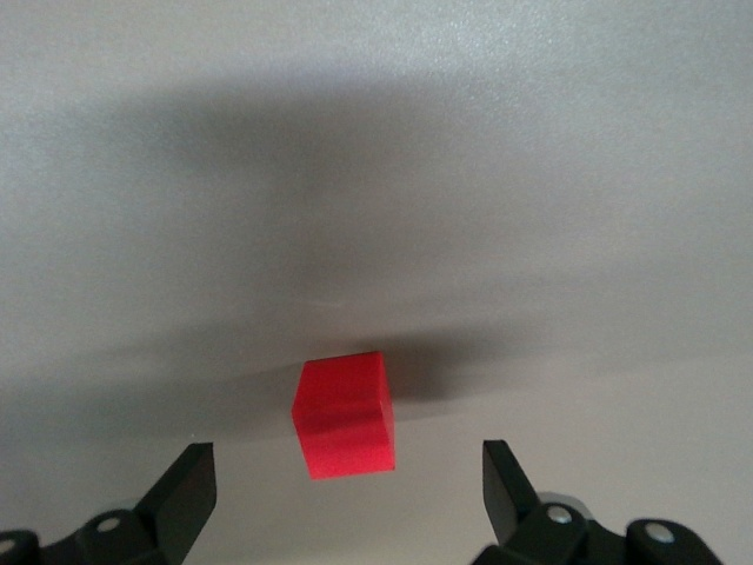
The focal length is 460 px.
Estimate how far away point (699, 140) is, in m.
0.166
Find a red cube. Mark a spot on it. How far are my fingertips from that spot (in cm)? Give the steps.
Where the fingertips would meet: pixel (349, 450), depth ≈ 16.4 cm
Red cube: pixel (344, 420), depth ≈ 17.4 cm
Forward = object depth − fingertip depth = 17.4 − 16.4 = 1.0 cm
Right of the fingertips ≈ -0.3 cm
Down from the fingertips ≈ -0.8 cm
Total distance = √(forward² + right² + down²) = √(1.0² + (-0.3)² + (-0.8)²) = 1.3 cm
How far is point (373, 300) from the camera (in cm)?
19.1
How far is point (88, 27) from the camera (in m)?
0.152
